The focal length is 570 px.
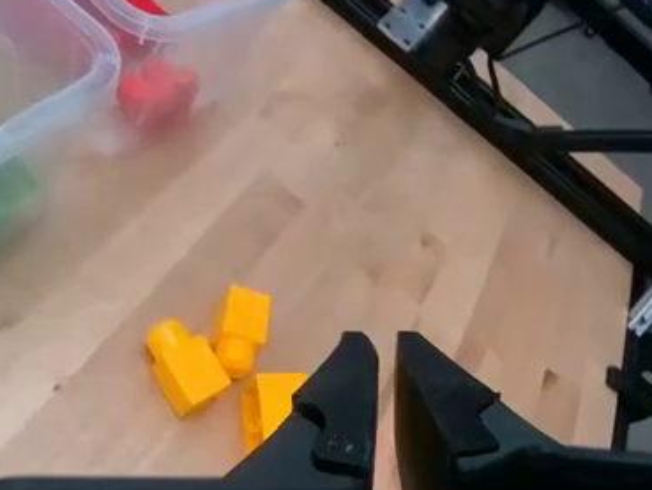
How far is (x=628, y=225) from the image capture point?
765 millimetres

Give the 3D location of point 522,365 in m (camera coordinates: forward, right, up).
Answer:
(0.551, 0.189, -0.116)

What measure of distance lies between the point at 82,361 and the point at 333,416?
0.32m

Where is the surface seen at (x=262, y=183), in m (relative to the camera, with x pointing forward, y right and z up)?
(0.509, -0.057, 0.054)

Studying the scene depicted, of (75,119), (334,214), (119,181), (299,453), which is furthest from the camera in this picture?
(334,214)

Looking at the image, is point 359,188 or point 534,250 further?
point 534,250

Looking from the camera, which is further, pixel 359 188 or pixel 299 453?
pixel 359 188

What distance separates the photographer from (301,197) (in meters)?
0.52

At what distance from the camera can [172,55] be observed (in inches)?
15.28

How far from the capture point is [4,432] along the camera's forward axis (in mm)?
312

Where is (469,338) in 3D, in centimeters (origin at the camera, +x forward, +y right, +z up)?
(53.4, 13.3, -8.8)

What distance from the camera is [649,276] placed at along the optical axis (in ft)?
2.46

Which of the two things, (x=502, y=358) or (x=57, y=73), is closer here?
(x=57, y=73)

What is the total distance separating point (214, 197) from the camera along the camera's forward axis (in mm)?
474

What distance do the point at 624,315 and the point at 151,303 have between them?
1.832ft

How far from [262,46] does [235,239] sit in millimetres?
254

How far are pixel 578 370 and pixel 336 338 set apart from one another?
291 millimetres

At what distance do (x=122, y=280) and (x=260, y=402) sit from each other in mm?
129

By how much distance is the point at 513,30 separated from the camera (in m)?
0.65

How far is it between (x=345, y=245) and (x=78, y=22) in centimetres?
28.9

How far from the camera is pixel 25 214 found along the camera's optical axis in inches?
14.13

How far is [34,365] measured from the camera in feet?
1.11

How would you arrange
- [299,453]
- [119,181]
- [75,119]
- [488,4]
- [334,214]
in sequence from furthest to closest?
[488,4] > [334,214] > [119,181] > [75,119] > [299,453]
